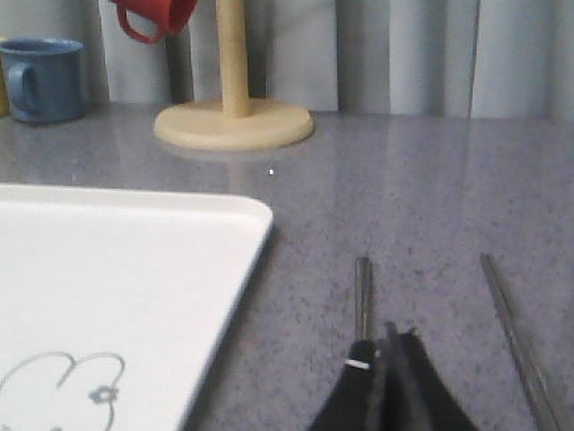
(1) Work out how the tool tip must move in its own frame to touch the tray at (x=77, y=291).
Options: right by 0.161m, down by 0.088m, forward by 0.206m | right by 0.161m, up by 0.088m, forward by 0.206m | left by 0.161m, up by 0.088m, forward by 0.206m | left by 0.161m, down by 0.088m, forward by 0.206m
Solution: left by 0.161m, down by 0.088m, forward by 0.206m
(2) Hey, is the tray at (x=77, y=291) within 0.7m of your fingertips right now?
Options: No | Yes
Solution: Yes
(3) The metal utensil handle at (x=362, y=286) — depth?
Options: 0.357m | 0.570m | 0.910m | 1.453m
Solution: 0.357m
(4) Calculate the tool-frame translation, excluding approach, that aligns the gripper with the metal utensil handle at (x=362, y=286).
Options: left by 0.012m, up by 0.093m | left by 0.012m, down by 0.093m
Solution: left by 0.012m, down by 0.093m
